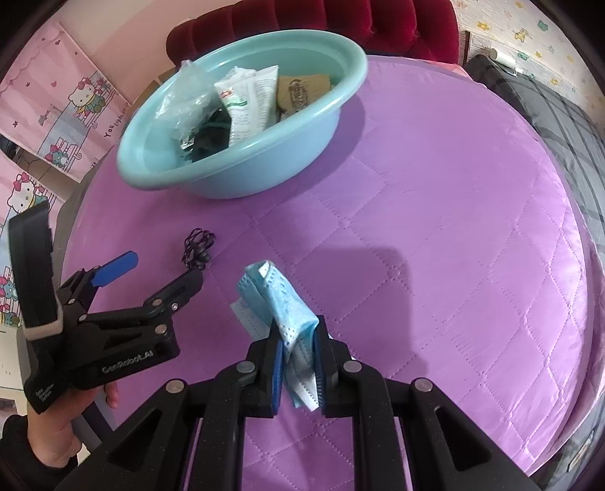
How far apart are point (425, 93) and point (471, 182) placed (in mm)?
155

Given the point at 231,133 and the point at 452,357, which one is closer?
the point at 452,357

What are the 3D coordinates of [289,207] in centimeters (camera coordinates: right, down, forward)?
(-0.9, -5.0, 21.0)

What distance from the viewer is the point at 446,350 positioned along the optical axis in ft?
0.456

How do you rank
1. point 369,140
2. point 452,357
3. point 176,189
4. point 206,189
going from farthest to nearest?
point 176,189
point 369,140
point 206,189
point 452,357

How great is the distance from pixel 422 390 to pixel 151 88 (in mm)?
1529

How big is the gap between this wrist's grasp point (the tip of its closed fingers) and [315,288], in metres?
0.056

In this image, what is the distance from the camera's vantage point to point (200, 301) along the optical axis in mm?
204

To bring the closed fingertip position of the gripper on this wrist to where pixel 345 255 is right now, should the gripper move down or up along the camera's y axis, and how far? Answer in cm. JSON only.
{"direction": "up", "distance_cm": 4.1}

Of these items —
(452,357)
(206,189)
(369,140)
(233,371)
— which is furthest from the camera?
(369,140)

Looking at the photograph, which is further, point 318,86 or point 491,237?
point 318,86

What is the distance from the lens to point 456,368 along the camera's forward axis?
0.433ft

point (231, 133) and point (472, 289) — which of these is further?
point (231, 133)

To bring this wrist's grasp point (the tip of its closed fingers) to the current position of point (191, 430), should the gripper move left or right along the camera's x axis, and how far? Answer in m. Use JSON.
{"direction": "left", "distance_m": 0.036}

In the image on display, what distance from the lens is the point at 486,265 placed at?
0.479 ft

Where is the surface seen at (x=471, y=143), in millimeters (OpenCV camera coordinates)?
(190, -131, 178)

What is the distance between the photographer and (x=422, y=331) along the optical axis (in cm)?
15.0

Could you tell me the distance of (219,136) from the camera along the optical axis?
208mm

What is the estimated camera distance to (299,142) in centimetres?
16.0

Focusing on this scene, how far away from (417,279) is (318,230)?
0.298 feet

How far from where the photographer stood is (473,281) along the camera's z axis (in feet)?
0.481

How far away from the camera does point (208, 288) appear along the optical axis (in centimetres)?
20.7

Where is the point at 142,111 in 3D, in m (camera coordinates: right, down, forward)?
(-0.195, -0.188, 0.195)

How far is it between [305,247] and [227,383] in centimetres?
14.1

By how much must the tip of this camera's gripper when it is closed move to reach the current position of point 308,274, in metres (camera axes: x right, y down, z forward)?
(0.007, -0.027, 0.058)

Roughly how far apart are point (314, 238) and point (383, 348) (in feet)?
0.344

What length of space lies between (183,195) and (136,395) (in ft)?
0.829
